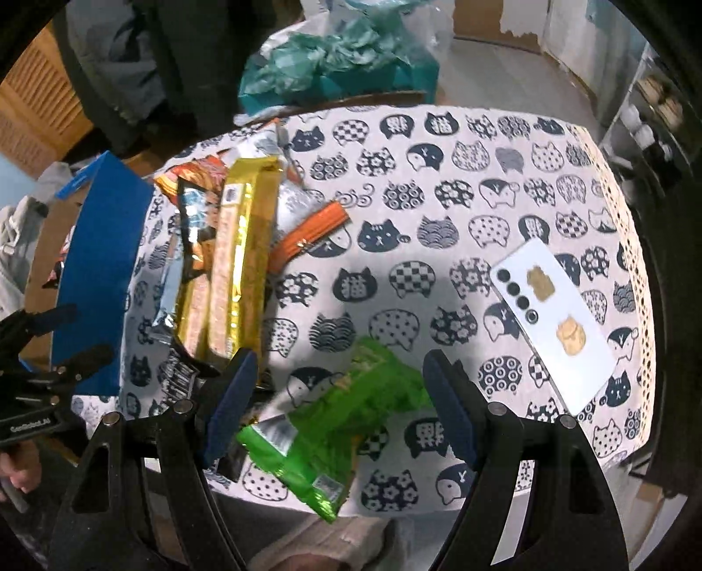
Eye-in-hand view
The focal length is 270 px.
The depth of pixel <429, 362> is 10.7cm.
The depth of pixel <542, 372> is 17.7cm.
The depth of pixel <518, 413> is 17.0cm.
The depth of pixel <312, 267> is 25.3cm.
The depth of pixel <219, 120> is 39.9cm.
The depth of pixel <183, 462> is 5.0cm.
